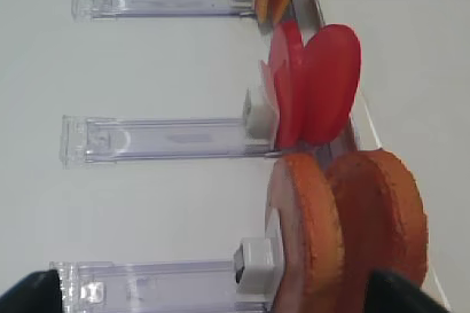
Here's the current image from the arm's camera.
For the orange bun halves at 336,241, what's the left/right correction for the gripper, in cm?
Right by 5.7 cm.

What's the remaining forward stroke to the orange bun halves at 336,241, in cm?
11.7 cm.

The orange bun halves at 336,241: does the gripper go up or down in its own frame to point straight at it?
Down.

